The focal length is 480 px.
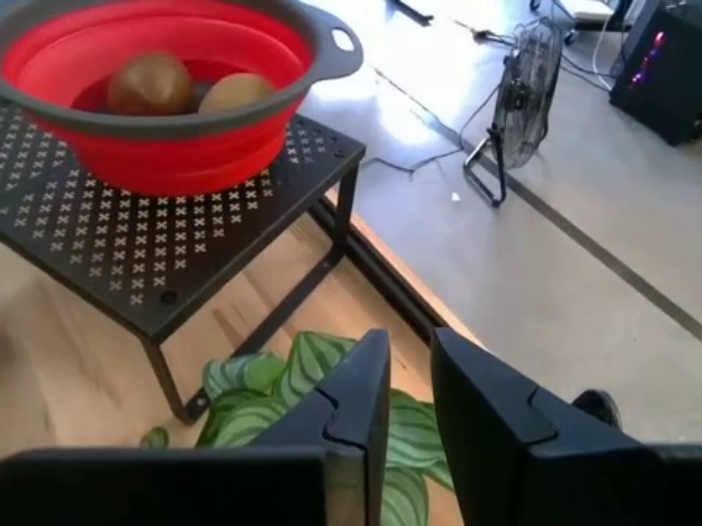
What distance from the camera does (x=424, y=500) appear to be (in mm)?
225

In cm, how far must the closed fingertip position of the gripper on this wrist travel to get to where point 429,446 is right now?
13.8

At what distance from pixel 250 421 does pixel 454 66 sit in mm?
2717

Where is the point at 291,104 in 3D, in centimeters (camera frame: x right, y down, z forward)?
(-3.4, -9.2, 27.4)

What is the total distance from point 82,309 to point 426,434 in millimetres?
325

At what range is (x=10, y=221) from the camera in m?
0.290

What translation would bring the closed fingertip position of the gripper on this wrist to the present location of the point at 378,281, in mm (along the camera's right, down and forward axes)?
(11, -1, 344)

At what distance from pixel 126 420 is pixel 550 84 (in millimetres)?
1912

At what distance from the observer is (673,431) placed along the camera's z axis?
1.292 meters

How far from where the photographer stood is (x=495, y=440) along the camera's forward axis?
6.6 cm

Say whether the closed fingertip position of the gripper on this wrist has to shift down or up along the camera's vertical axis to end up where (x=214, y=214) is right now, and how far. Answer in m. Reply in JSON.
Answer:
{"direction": "up", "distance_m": 0.050}

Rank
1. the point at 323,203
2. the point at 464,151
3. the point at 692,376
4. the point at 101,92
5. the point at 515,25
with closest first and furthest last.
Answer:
the point at 101,92 → the point at 323,203 → the point at 692,376 → the point at 464,151 → the point at 515,25

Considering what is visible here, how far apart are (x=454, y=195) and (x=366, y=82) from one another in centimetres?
88.8

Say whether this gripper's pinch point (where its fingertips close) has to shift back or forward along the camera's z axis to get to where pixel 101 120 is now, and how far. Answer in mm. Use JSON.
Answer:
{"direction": "forward", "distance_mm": 121}

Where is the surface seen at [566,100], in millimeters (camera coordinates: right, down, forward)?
(1163, -880, 2482)

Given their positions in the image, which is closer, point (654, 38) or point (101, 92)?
point (101, 92)

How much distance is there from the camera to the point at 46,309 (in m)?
0.409

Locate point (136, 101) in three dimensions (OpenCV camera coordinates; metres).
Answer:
(-0.143, -0.108, 0.321)

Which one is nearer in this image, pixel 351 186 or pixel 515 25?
pixel 351 186

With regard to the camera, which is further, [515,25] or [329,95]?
[515,25]

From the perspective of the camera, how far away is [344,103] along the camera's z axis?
224.2 cm

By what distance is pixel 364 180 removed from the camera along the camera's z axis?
1.882 metres

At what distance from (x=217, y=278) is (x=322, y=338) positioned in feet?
0.236

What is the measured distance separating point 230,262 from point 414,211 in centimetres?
155.1

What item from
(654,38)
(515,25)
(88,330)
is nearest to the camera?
(88,330)

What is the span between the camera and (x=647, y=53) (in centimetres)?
230.7

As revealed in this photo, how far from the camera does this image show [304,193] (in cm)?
33.3
